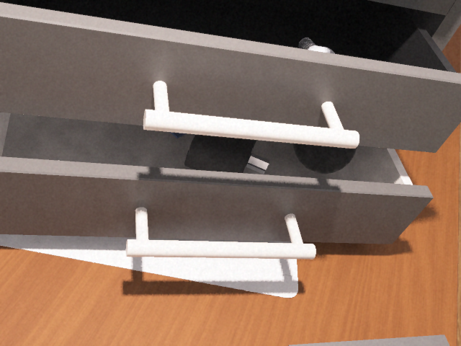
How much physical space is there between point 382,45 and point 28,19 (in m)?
0.305

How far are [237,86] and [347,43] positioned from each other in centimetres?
19.9

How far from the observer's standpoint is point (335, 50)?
43.9 cm

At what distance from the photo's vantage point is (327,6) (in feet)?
1.542

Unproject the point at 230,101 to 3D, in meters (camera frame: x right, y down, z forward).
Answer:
(0.000, -0.044, 0.306)

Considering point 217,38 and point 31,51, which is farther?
point 217,38

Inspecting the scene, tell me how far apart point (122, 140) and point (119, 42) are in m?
0.161

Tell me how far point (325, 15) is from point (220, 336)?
314 mm

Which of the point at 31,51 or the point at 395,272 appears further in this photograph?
the point at 395,272

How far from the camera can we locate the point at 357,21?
478 mm

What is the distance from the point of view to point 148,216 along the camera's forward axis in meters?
0.339

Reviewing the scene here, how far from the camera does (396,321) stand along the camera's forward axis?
1.288ft

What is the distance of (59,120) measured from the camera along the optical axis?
41.1 centimetres

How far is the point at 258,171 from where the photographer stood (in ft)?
1.396

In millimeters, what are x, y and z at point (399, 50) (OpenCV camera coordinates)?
(142, -103, 412)

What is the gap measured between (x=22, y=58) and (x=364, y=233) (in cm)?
28.3

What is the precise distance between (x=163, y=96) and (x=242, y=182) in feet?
0.282

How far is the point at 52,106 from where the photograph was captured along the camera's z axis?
11.32 inches

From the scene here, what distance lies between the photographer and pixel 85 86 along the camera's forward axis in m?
0.281

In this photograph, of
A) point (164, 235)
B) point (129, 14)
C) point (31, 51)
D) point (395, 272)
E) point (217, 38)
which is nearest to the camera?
point (31, 51)

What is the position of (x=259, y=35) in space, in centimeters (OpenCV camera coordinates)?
(2.5, -11.7, 42.0)

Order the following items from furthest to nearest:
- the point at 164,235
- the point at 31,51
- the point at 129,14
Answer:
the point at 129,14, the point at 164,235, the point at 31,51
